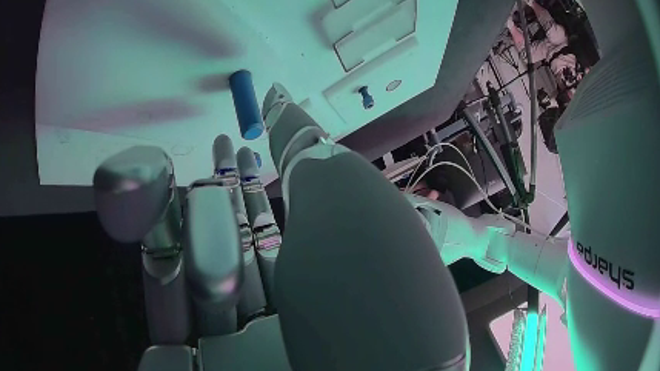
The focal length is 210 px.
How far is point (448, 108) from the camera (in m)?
0.477
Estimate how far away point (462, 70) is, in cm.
28.3
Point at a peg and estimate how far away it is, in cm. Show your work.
Position in the image: (245, 103)
Endpoints: (238, 71), (254, 139)
Size in pixels = sqrt((254 - 238)**2 + (139 - 71)**2) = 70 px
True size ~ 4.2 cm
Distance from the camera = focal length * true size / size in pixels = 210 * 4.2 / 70 = 12.6 cm
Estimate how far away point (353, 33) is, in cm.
12.6
